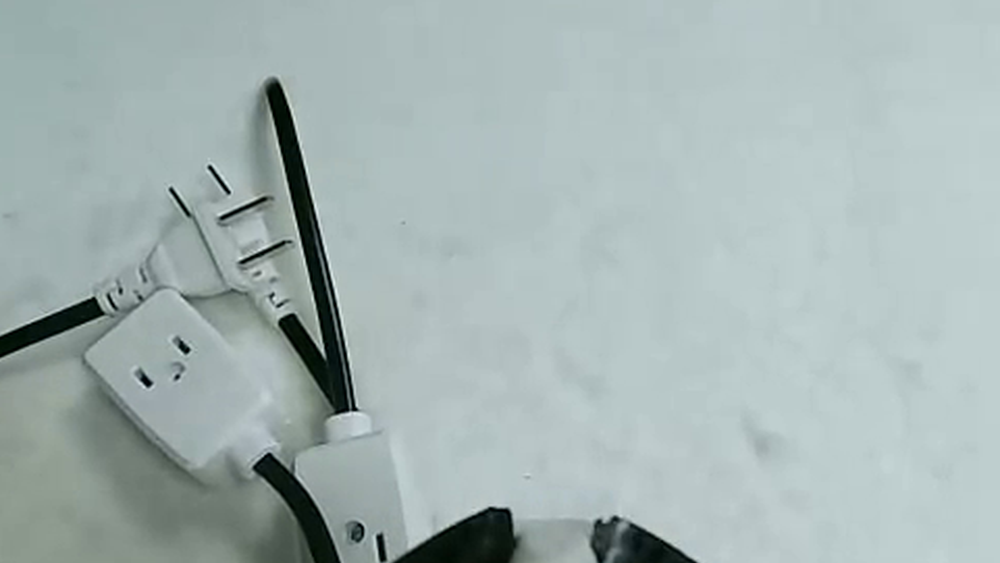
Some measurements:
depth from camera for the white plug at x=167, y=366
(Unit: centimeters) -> 23.6 cm
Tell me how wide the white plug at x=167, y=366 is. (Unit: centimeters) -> 2.9 cm
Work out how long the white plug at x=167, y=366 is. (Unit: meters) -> 0.052 m
